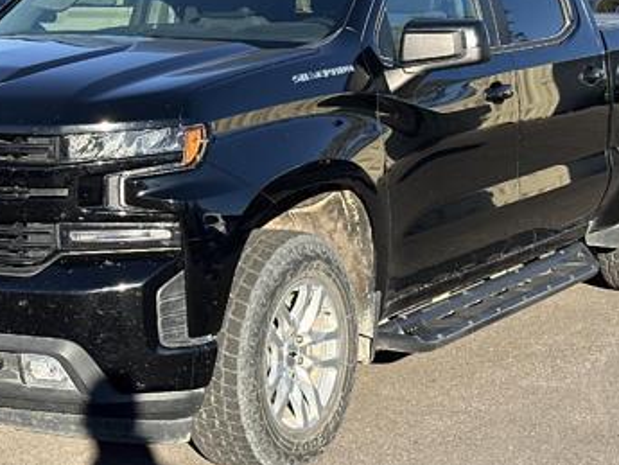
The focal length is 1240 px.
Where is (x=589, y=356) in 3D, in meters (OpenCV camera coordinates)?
(1.31, 0.58, 5.94)

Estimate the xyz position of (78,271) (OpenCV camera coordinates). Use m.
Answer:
(-0.69, 0.12, 3.66)

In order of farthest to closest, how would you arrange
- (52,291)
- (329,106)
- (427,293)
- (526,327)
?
(526,327), (427,293), (329,106), (52,291)

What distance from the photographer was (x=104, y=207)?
12.1 ft

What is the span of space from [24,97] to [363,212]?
1411 mm

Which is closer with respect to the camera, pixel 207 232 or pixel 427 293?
pixel 207 232

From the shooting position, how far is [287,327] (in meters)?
4.25

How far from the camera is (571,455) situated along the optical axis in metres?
4.68

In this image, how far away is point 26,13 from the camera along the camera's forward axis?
5.51m

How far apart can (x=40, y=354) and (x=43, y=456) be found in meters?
1.03

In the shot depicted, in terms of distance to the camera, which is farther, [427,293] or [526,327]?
[526,327]

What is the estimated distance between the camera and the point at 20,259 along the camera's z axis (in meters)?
3.72

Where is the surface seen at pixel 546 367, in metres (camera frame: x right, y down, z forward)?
(1.08, 0.61, 5.76)

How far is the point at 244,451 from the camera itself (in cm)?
409

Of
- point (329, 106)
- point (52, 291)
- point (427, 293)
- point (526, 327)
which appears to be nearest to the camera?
point (52, 291)

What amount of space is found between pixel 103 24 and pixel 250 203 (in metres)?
1.62

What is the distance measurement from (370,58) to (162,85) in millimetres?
1043

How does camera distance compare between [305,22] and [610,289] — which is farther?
[610,289]

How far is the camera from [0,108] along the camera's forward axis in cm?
373

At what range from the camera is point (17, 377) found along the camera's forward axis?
3.75m

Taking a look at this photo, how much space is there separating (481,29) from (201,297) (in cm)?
176

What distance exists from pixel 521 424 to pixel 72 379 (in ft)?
6.69

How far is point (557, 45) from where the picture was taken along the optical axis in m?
5.98
